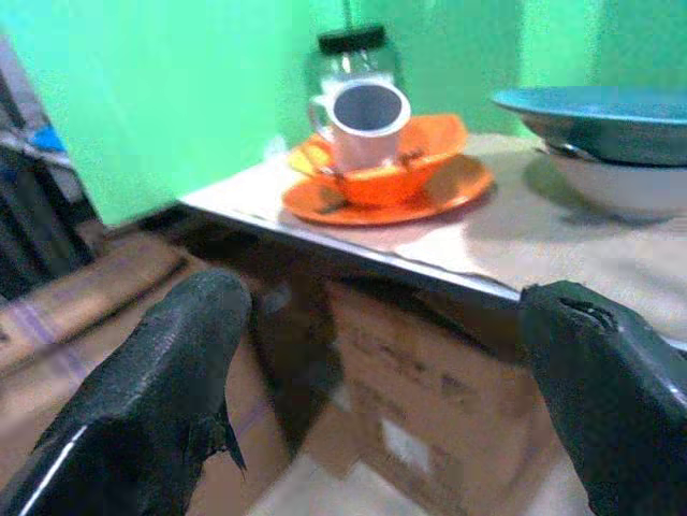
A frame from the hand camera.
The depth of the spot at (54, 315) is 0.684 m.
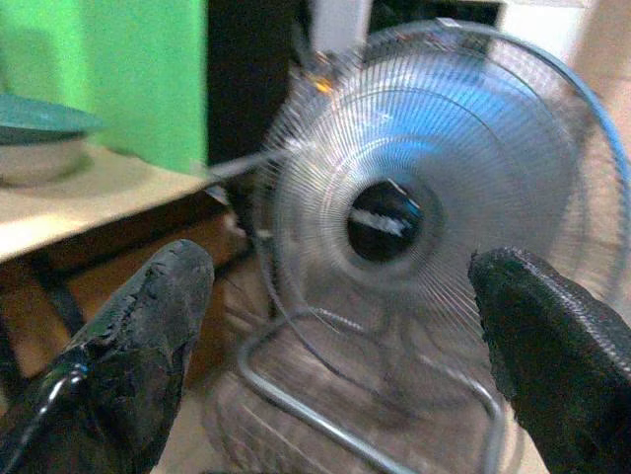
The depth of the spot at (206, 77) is 0.550 m.
